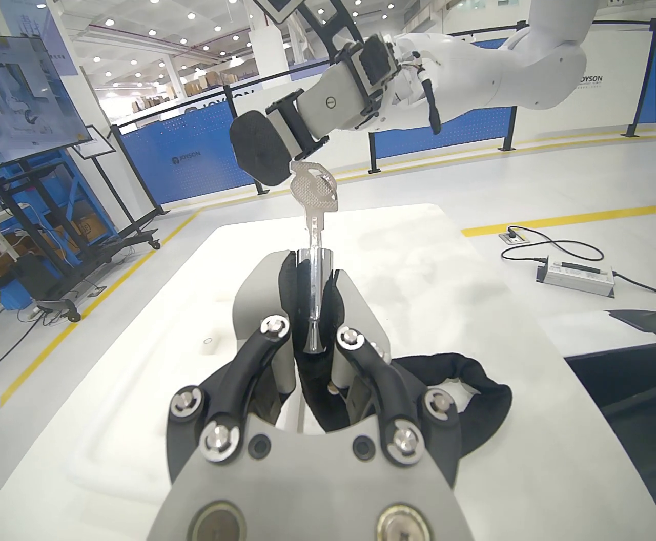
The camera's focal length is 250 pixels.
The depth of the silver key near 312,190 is 0.4 feet.
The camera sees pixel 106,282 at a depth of 6.6 feet.
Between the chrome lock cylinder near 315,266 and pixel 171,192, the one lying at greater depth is pixel 171,192.
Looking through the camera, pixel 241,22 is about 13.9 feet away.
